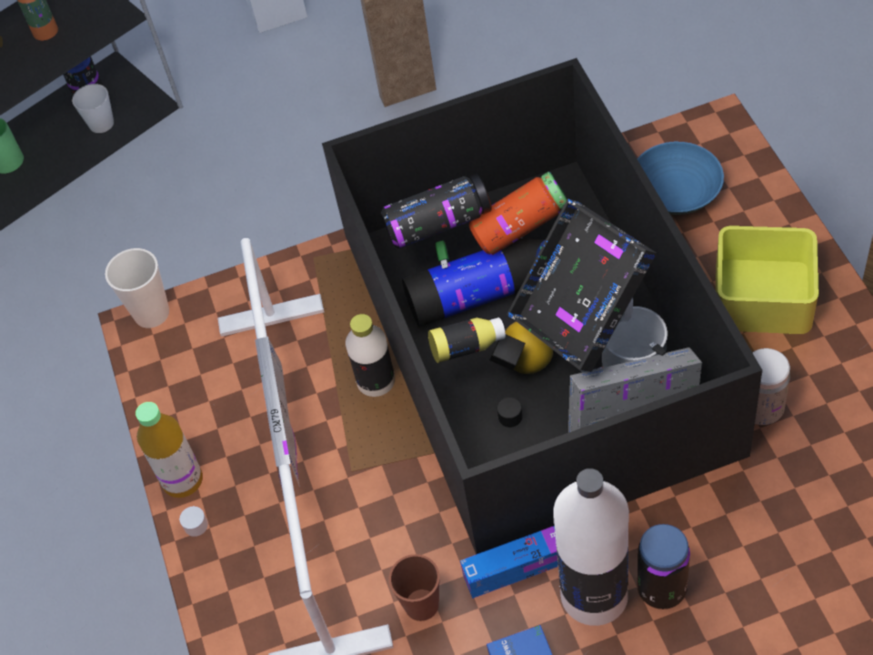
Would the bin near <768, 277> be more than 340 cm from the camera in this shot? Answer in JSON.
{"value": false}
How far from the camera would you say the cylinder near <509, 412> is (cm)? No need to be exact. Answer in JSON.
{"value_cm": 202}
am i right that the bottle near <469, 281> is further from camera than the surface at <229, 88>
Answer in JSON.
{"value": false}
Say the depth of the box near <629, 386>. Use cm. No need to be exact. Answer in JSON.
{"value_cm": 191}
